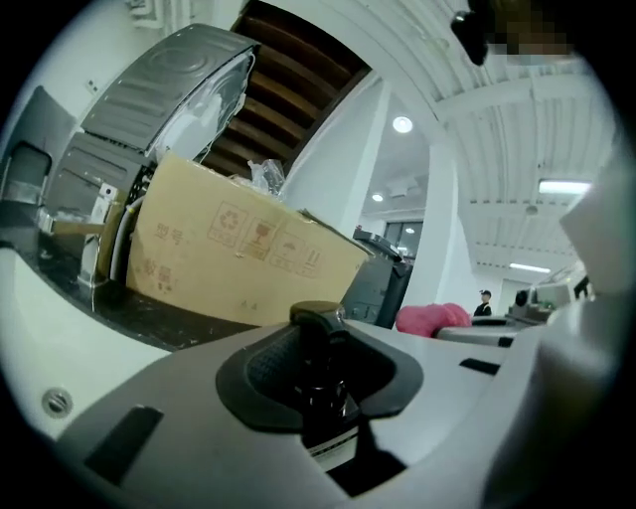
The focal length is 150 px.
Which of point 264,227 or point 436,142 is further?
point 436,142

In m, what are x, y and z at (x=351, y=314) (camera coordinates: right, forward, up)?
(0.218, 0.856, -0.399)

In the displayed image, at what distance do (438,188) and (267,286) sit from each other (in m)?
1.58

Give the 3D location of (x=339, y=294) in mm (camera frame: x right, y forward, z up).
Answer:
(66, 399, -126)

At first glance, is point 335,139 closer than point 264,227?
No

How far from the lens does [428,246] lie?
1.04m

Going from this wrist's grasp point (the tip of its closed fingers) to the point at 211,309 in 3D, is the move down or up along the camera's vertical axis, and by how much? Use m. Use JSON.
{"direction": "down", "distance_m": 0.068}

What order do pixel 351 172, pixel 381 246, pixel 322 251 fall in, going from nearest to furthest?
1. pixel 322 251
2. pixel 351 172
3. pixel 381 246

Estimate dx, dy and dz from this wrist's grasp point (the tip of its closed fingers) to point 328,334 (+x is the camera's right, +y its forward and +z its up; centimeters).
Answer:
(0.0, -2.6, 0.1)

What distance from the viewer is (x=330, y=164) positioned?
98.8 cm

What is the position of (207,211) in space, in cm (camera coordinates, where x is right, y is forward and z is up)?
(-18.4, 21.9, 6.4)

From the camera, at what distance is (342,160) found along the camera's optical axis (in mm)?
856

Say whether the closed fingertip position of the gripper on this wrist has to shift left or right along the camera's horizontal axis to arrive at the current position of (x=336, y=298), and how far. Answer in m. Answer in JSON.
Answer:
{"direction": "right", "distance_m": 0.050}

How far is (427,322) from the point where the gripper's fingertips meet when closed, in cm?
10.3

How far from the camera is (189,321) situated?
0.662ft

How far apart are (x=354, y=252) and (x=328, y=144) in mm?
1248

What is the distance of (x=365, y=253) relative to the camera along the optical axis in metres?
0.40

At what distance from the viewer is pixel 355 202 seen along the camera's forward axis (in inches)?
26.81

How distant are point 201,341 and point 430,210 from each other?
1578mm

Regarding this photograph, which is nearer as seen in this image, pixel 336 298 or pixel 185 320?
pixel 185 320

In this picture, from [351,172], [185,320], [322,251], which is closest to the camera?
[185,320]

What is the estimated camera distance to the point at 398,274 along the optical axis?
4.240ft

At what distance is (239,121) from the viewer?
4.092 feet

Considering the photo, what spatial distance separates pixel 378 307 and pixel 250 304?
0.99 metres

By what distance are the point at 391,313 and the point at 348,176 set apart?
1183mm

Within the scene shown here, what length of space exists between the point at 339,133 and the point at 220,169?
1.60 m

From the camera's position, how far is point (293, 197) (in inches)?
58.00
